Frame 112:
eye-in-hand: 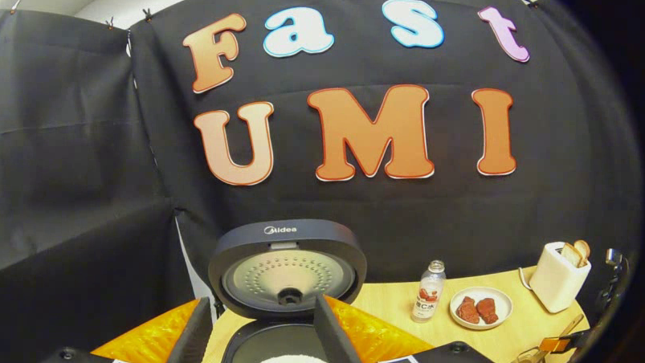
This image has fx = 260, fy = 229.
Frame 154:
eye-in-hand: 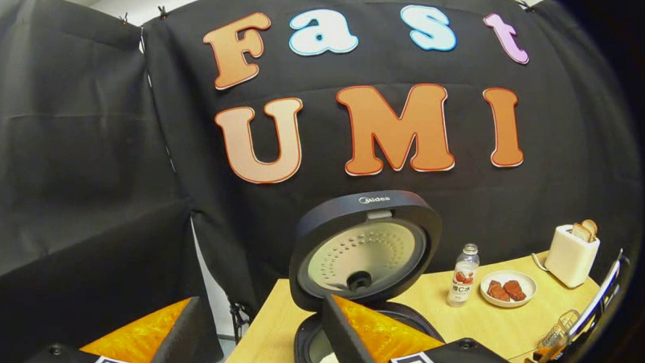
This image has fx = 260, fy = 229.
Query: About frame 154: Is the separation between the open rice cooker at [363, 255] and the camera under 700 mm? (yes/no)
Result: Yes
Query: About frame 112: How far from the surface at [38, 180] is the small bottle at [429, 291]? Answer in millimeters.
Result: Close to 1083 mm.
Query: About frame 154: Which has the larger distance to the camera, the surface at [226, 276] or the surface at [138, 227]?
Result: My answer is the surface at [226, 276].
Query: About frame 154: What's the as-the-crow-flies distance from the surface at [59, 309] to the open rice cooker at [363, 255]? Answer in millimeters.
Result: It's about 680 mm.
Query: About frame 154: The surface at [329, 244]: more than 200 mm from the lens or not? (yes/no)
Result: Yes
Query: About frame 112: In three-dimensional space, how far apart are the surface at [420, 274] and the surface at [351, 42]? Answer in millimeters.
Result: About 871 mm, straight-line.
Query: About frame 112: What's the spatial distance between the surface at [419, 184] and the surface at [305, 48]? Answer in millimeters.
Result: It's about 595 mm.
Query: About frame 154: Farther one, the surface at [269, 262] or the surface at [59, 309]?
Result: The surface at [269, 262] is the more distant one.
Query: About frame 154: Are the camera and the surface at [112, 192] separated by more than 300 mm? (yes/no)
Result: Yes
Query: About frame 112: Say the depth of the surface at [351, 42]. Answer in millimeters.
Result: 699 mm.
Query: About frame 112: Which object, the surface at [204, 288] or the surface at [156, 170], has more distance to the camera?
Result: The surface at [204, 288] is deeper.
